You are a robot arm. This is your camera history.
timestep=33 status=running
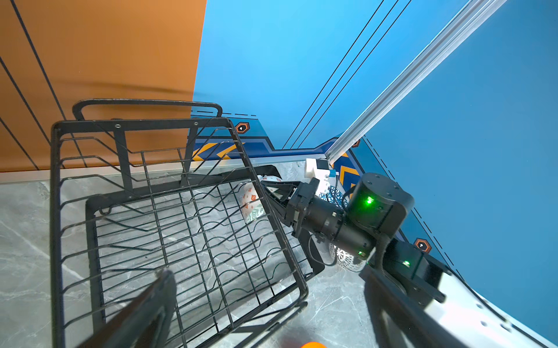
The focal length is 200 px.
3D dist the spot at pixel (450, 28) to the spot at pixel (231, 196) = 68.7cm
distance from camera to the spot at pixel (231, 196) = 51.0cm
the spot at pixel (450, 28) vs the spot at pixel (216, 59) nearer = the spot at pixel (216, 59)
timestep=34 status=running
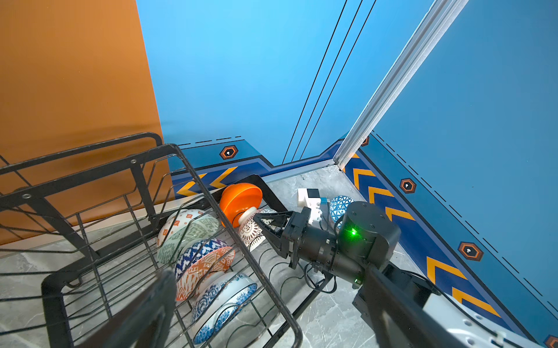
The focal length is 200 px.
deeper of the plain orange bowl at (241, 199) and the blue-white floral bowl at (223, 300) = the plain orange bowl
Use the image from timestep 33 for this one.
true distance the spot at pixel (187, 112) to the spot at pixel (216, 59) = 13.0cm
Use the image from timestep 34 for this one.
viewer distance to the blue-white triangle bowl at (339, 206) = 56.2cm
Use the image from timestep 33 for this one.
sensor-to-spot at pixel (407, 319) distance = 7.1cm
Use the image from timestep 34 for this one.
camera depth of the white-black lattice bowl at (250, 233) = 38.0cm
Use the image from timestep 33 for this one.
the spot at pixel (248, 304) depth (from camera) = 41.3cm
